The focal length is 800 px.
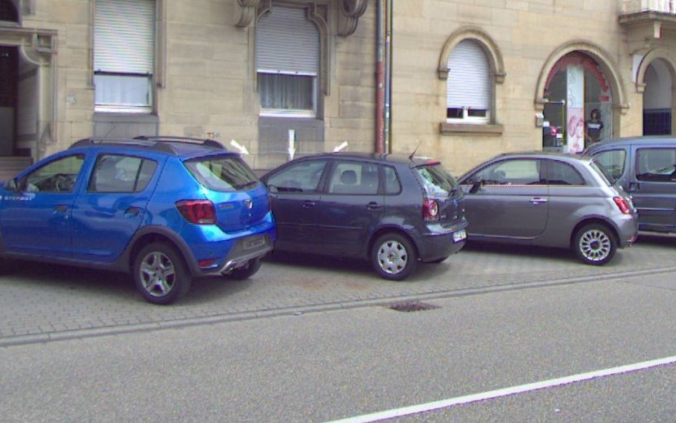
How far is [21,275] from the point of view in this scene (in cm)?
926

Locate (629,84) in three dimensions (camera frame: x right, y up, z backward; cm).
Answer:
(753, 315, -2053)

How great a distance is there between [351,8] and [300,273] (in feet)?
24.2

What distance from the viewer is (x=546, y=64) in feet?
63.4

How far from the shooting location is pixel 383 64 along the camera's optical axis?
16.7 metres

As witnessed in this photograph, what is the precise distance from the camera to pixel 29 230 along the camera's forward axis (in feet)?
29.3

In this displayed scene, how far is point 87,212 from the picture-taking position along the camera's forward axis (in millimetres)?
8533

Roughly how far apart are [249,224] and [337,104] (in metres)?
7.73

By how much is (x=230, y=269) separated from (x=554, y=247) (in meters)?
5.35

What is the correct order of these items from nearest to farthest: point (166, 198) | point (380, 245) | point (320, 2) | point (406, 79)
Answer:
point (166, 198), point (380, 245), point (320, 2), point (406, 79)

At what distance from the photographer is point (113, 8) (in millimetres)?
13980

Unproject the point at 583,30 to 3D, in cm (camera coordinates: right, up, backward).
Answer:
(609, 431, -1961)

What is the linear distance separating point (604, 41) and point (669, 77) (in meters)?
2.71

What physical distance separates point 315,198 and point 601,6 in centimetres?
1272

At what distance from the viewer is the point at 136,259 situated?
8.39 m

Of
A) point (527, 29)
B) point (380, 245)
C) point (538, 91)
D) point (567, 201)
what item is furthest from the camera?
point (538, 91)

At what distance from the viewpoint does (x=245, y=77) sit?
15.1m

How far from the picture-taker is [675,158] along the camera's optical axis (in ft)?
42.6

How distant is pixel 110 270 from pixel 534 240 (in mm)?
6640

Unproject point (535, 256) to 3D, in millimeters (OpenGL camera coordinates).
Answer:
(2780, -601, -11378)

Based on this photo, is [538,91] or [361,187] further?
[538,91]

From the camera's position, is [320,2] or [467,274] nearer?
[467,274]

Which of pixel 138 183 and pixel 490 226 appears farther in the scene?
pixel 490 226
